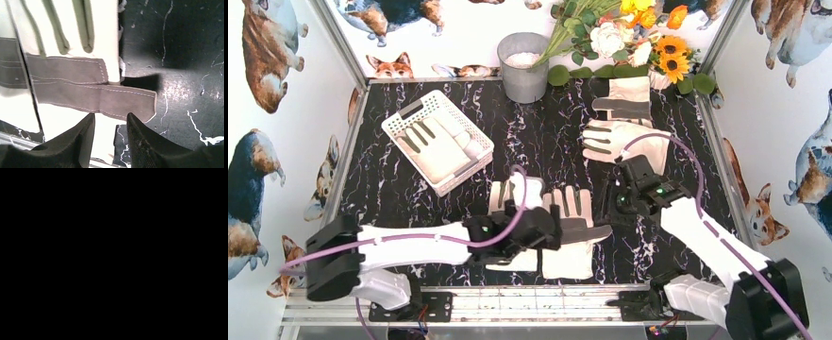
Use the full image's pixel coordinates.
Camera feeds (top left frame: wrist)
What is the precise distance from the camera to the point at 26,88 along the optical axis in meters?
0.264

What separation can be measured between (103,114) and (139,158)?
13.8cm

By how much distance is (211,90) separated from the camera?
0.561 ft

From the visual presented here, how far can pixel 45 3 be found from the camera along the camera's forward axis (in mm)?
187

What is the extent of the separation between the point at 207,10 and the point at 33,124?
30.1 centimetres

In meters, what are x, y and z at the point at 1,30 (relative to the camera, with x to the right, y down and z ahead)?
(-0.145, -0.070, 0.231)

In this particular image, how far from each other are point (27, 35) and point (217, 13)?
21.1cm

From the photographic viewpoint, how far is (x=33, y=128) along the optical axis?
0.308m

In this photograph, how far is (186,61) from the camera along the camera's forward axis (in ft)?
0.555

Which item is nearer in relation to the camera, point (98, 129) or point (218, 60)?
point (218, 60)

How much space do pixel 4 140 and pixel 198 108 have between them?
1.281ft

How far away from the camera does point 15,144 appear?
36.2 cm

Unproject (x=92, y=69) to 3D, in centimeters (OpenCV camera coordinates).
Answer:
(-2.3, -1.7, 21.1)

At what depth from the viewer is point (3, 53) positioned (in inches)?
9.65

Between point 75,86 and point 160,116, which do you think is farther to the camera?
point 75,86

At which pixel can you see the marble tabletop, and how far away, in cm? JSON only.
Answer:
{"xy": [201, 52], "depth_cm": 16.1}

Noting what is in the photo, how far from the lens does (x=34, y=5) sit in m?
0.190

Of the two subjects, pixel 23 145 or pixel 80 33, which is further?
pixel 23 145
